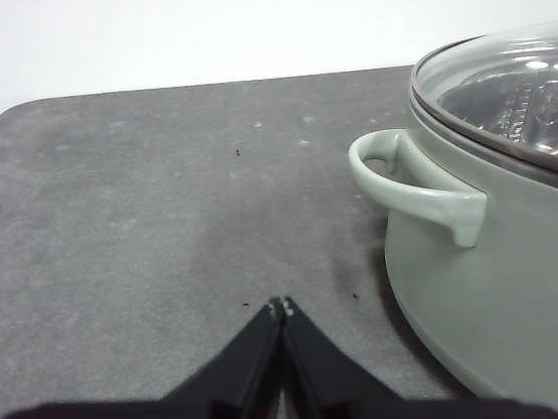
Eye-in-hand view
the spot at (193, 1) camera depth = 713 millimetres
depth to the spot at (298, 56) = 773 millimetres
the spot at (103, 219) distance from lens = 414 millimetres
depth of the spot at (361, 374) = 87 millimetres
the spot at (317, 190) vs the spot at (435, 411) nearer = The spot at (435, 411)
